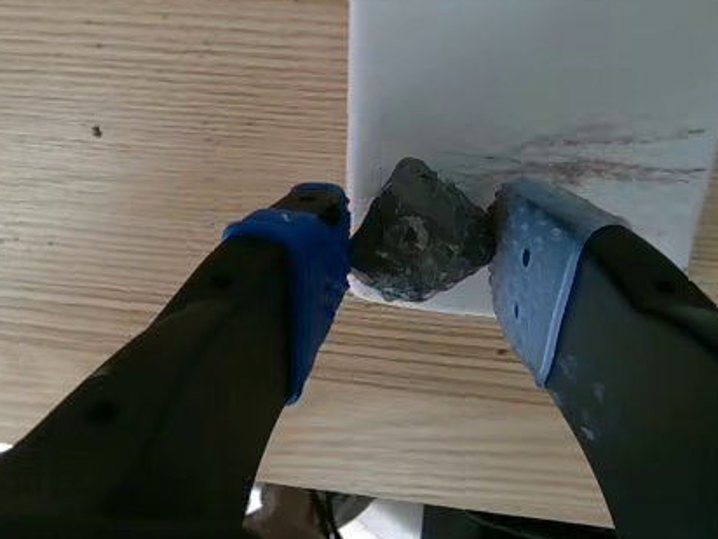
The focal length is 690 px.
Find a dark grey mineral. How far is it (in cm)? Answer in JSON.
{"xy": [408, 224], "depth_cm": 12.6}
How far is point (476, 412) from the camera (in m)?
0.156
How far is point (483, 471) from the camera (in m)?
0.163
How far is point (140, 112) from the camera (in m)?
0.137
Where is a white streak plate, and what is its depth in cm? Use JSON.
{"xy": [565, 6], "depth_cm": 10.3}
